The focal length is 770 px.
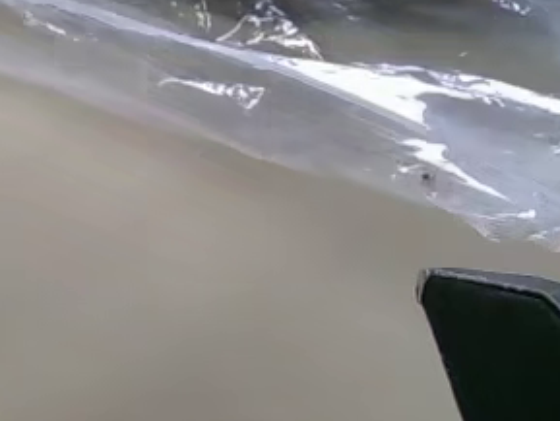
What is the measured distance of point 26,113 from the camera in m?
0.212

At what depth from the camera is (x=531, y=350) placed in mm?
81

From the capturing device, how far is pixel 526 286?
8.5 centimetres

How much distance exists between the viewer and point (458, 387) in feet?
0.323

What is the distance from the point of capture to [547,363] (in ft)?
0.257

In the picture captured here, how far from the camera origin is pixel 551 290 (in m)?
0.082
